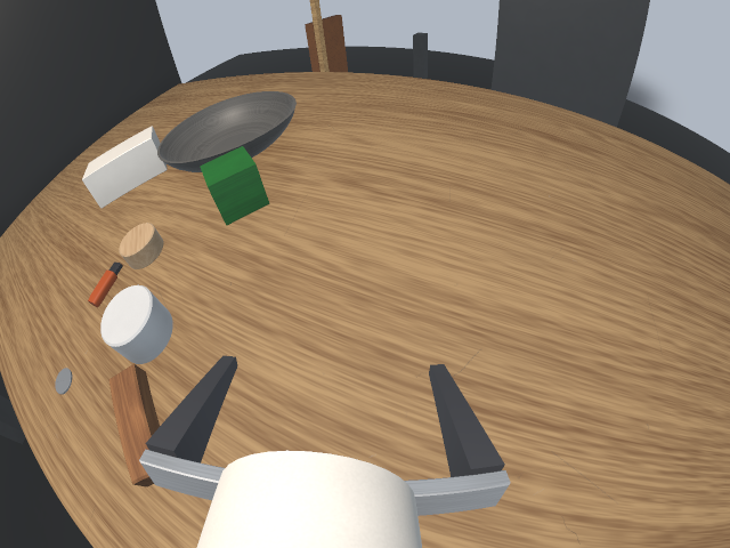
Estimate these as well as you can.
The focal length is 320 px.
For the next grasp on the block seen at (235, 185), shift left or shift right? Left, that's it.
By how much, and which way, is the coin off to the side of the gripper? Just about 0.239 m to the left.
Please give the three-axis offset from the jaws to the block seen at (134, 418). 0.126 m to the left, 0.045 m down and 0.008 m back, relative to the hand.
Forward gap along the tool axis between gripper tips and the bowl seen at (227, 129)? 0.316 m in the pointing direction.
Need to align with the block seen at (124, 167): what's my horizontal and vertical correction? Jog 0.286 m to the left and 0.103 m up.
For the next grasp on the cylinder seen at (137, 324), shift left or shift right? The answer is left.
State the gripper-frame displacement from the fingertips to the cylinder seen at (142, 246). 0.179 m to the left, 0.028 m up and 0.115 m forward, relative to the hand.
